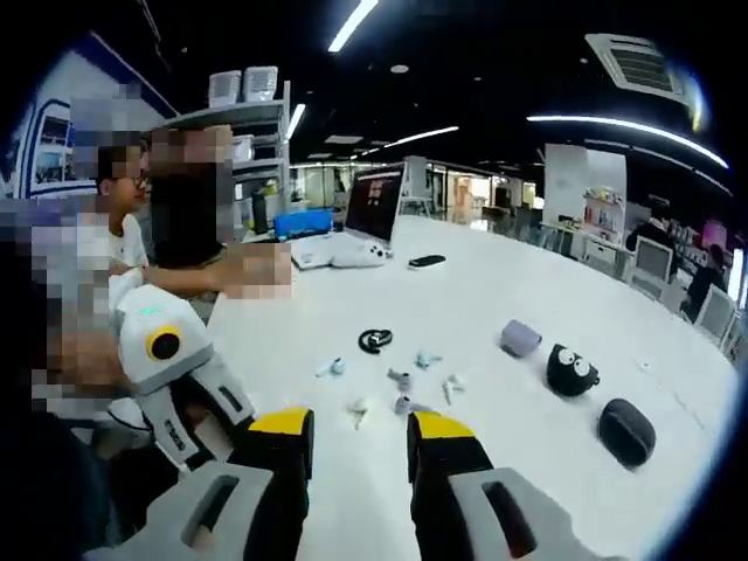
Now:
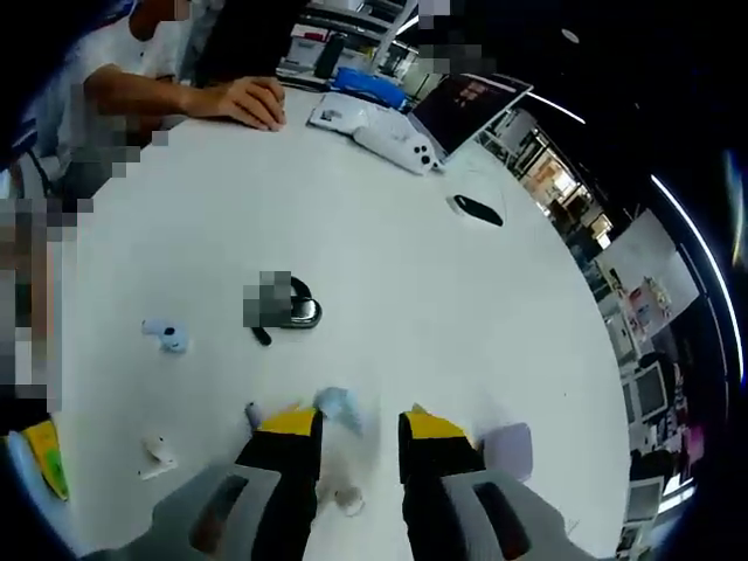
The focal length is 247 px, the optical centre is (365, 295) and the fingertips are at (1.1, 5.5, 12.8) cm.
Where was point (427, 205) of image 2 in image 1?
[399, 276]
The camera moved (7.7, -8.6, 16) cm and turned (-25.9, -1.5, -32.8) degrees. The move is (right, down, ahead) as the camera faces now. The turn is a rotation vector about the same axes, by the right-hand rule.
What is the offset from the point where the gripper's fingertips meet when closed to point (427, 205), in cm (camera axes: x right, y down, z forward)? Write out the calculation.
Same point in image 1: (399, 276)
Lens distortion: too large to triangulate
Depth ≈ 30.2 cm
Right of the camera ≈ 8.1 cm
Down from the camera ≈ -11.9 cm
From the fingertips = (right, down, depth) − fingertips = (8.1, -11.9, 30.2) − (1.1, 5.5, 12.8) = (7.0, -17.4, 17.4) cm
Would closing now pinch that exact spot? no
